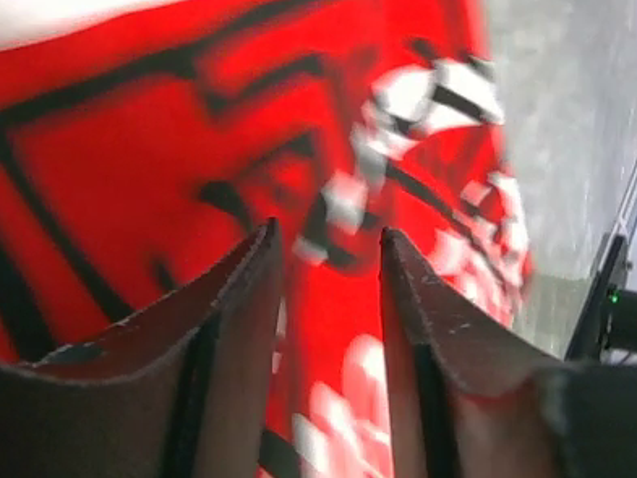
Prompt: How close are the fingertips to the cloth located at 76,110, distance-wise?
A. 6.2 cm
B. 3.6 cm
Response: A

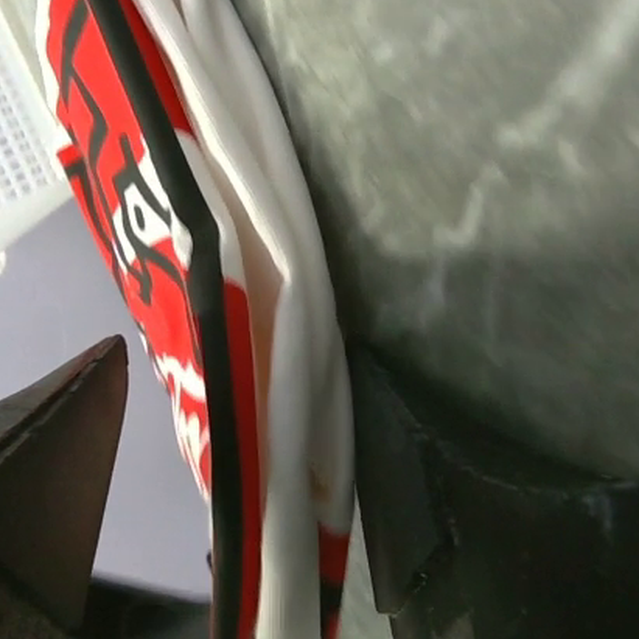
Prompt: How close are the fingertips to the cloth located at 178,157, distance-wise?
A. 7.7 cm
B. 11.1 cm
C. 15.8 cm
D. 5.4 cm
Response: D

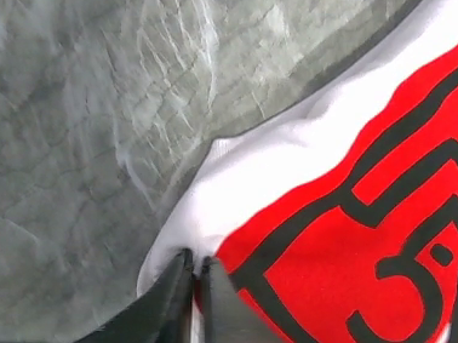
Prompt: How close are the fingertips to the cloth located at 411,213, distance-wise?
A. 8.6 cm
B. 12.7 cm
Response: A

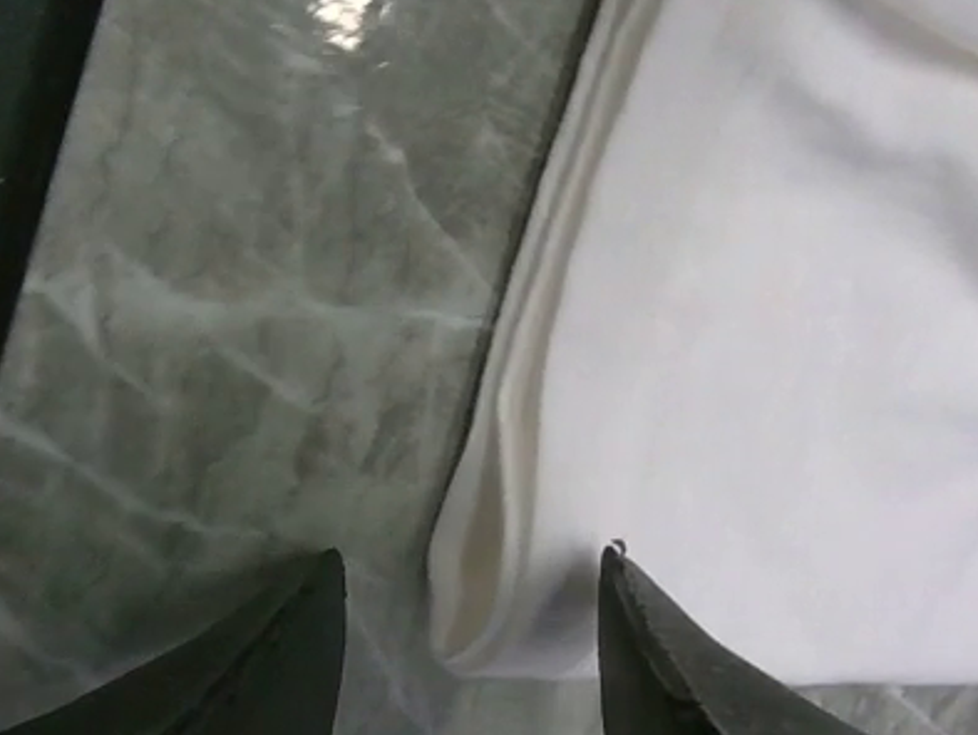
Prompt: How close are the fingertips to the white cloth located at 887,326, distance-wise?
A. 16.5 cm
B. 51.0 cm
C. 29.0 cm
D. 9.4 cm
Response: D

